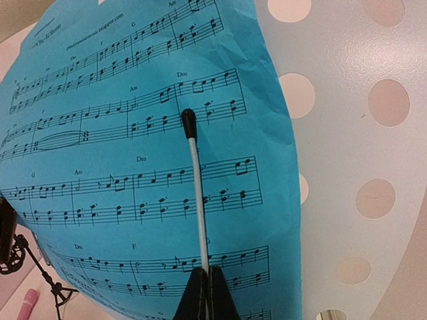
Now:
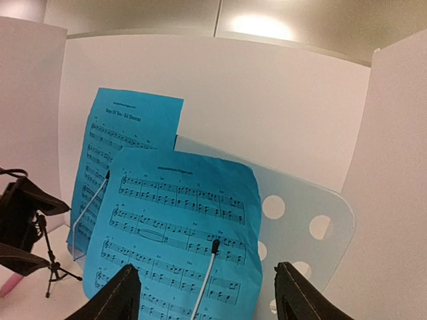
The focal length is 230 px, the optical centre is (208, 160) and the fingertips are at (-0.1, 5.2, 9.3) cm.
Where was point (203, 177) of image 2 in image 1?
[140, 6]
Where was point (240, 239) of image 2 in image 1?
[223, 66]
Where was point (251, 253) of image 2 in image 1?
[252, 78]
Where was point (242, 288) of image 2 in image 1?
[261, 163]
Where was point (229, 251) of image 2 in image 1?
[209, 101]
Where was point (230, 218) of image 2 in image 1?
[195, 38]
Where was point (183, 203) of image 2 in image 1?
[109, 69]
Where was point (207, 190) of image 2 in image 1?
[149, 21]
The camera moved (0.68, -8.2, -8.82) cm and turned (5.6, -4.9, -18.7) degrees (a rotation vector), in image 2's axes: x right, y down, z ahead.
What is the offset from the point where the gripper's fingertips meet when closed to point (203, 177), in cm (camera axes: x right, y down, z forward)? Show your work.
Match in image 1: (140, 6)
Lens distortion: too large to triangulate
Depth by eye ≈ 20.4 cm
Right of the camera = (x - centre x) × depth / focal length = (203 - 208) × 20.4 / 230 = -0.4 cm
Down from the camera = (y - centre y) × depth / focal length = (177 - 160) × 20.4 / 230 = 1.5 cm
From the fingertips = (right, down, depth) - fingertips = (-0.4, 1.5, 20.4) - (-0.1, 5.2, 9.3) = (-0.3, -3.7, 11.1) cm
Would closing now pinch that exact spot? no
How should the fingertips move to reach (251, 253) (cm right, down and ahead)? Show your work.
Match in image 1: (252, 78)
Lens distortion: too large to triangulate
Depth by eye ≈ 18.4 cm
Right of the camera ≈ 3.6 cm
Down from the camera ≈ 8.0 cm
From the fingertips = (right, down, depth) - fingertips = (3.6, 8.0, 18.4) - (-0.1, 5.2, 9.3) = (3.7, 2.8, 9.1) cm
Would closing now pinch that exact spot? no
